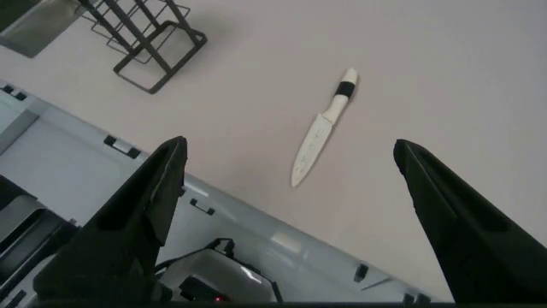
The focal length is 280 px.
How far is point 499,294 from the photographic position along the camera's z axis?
0.068m

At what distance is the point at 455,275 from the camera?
0.086 metres

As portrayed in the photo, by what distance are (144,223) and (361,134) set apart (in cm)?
34.4

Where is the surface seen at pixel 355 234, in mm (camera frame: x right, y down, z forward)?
(98, 98, 333)

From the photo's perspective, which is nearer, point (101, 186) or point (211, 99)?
point (211, 99)

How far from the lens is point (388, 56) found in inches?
17.06

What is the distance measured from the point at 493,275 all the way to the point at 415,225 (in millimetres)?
282

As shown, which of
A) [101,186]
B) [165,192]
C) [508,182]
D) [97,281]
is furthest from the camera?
[101,186]

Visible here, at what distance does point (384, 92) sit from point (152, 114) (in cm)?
37.8

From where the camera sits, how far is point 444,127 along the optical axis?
365 mm

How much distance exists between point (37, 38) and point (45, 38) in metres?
0.029

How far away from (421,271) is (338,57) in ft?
1.066

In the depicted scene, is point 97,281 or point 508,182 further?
point 508,182

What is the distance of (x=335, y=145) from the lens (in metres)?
0.386

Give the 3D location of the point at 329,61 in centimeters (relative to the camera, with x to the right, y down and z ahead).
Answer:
(9.2, -14.8, 45.3)

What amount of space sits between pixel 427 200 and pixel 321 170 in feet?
0.905

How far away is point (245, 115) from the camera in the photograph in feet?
1.447

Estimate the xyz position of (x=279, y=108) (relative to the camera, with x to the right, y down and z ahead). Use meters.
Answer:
(0.010, -0.068, 0.433)

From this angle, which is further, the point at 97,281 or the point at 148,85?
the point at 148,85

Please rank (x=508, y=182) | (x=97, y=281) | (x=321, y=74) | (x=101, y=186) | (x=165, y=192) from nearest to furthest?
(x=97, y=281) < (x=165, y=192) < (x=508, y=182) < (x=321, y=74) < (x=101, y=186)

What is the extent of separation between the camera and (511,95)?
36.6cm

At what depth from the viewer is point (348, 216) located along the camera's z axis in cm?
34.4

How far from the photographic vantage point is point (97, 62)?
1.913ft
